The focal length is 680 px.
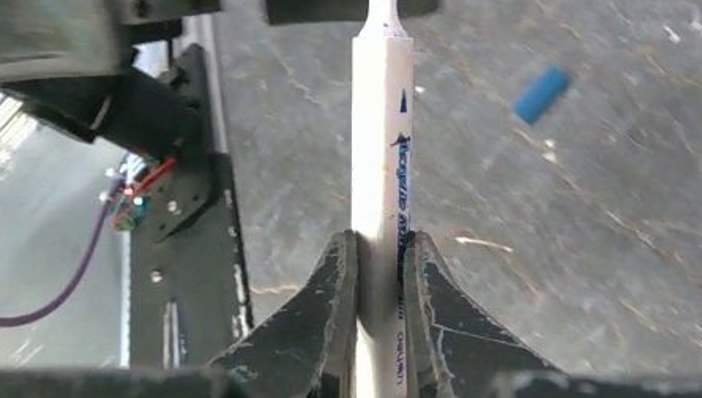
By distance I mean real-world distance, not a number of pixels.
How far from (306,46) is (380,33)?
0.388 m

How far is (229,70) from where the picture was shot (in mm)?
584

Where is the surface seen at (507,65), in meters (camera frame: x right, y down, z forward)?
(0.086, -0.073, 0.367)

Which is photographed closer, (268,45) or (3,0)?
(3,0)

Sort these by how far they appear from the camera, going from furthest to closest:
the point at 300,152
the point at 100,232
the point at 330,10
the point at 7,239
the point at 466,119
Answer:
the point at 7,239 → the point at 100,232 → the point at 300,152 → the point at 466,119 → the point at 330,10

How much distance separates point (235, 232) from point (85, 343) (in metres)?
0.172

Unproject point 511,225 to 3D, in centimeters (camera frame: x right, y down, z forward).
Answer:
(7.8, 1.2, 32.5)

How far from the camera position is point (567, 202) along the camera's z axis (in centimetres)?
30.8

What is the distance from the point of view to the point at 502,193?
336 mm

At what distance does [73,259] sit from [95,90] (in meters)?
0.201

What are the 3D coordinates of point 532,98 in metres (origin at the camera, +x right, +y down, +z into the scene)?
(0.093, -0.051, 0.341)

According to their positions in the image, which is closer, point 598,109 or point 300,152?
point 598,109

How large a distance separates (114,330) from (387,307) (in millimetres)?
474

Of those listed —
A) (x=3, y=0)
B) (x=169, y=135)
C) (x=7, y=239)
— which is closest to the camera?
(x=3, y=0)

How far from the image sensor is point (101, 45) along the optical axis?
121 millimetres

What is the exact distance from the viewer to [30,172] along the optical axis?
0.803 metres

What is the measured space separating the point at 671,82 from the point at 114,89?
393 mm

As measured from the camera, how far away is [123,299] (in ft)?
1.771

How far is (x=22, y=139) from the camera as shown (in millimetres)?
878

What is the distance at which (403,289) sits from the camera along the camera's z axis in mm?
108

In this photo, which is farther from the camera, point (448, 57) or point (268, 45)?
point (268, 45)

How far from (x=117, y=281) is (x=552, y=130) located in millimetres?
380

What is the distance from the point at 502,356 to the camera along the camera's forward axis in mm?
81
